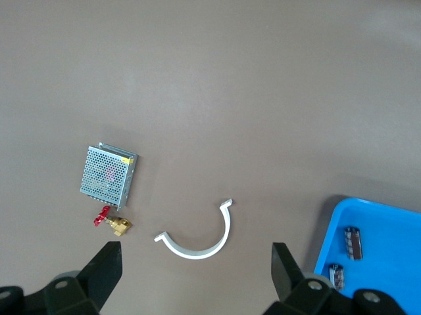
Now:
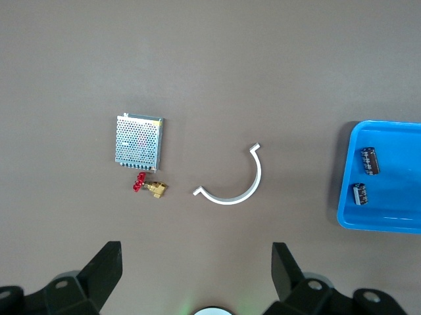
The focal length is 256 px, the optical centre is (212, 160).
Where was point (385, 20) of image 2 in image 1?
[389, 92]
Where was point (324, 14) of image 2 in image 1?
[323, 76]
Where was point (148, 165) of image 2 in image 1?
[113, 201]
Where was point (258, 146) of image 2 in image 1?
[230, 202]
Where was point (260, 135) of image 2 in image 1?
[235, 191]
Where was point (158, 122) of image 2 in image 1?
[128, 160]
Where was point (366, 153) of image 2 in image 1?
[349, 234]
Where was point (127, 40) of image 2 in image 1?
[114, 70]
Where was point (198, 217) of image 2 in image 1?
[158, 264]
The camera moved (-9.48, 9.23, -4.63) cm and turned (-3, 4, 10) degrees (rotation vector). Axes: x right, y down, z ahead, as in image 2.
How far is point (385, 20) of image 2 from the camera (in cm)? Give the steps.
Same point in image 1: (389, 92)
Lens distortion: small
Corrected for the turn = (389, 92) rotated by (3, -4, -10) degrees = (352, 53)
Shift in x = 352 − 385 = -33 px
Pixels from centre = 352 − 212 = 140 px
Depth = (focal length × move right − pixels from centre × move ahead) ÷ shift = (256 × (-9.48) − 140 × (-4.63)) ÷ (-33) = (-2426.88 − (-648.2)) ÷ (-33) = -1778.68 ÷ (-33) = 53.9 cm
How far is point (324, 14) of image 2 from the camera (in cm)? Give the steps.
Same point in image 1: (323, 76)
Lens distortion: small
Corrected for the turn = (323, 76) rotated by (3, -4, -10) degrees = (287, 47)
Shift in x = 287 − 324 = -37 px
Pixels from centre = 287 − 212 = 75 px
Depth = (focal length × move right − pixels from centre × move ahead) ÷ shift = (256 × (-9.48) − 75 × (-4.63)) ÷ (-37) = (-2426.88 − (-347.25)) ÷ (-37) = -2079.63 ÷ (-37) = 56.2 cm
